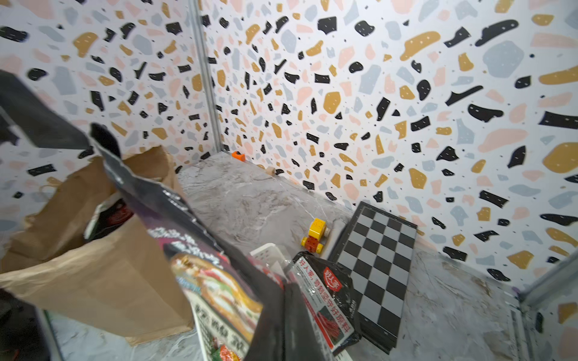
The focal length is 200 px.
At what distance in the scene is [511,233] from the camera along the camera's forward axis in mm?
491

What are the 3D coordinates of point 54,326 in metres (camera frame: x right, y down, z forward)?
(-0.495, 0.296, 0.434)

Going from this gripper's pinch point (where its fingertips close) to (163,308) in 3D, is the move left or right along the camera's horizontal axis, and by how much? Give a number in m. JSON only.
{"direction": "left", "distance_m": 0.223}

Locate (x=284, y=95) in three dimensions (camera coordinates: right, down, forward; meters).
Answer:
(-0.003, -0.274, 0.708)

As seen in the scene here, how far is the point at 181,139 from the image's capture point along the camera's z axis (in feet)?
2.911

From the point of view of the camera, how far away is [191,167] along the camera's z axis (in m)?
0.909

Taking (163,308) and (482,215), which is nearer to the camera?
(163,308)

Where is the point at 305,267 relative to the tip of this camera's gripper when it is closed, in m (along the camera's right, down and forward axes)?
(0.044, 0.124, 0.336)

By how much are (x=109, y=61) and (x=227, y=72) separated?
369 millimetres

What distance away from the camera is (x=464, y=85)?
1.423 ft

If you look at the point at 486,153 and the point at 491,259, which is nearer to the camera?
the point at 486,153

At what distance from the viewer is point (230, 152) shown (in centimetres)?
103.1

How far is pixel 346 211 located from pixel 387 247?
0.197 m

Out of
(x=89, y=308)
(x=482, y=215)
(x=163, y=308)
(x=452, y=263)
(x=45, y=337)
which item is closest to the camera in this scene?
(x=89, y=308)

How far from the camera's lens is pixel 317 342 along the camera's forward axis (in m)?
0.061

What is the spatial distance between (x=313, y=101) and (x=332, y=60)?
0.122m

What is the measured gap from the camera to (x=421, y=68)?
0.465 m

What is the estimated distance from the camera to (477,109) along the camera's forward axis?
1.433 ft

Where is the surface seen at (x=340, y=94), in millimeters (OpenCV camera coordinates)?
(166, -232, 596)

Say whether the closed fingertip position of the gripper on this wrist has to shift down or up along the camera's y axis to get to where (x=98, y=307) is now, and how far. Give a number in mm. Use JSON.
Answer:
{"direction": "down", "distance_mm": 137}

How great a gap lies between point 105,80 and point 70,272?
610mm

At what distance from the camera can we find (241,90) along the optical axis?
2.651 ft

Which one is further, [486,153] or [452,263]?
[452,263]

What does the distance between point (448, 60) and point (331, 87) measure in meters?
0.272

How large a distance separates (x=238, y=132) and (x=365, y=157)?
1.867 feet

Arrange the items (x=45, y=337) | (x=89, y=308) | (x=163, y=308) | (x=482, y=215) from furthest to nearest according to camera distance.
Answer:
(x=482, y=215)
(x=45, y=337)
(x=163, y=308)
(x=89, y=308)

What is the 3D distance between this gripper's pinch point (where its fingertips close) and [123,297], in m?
0.365
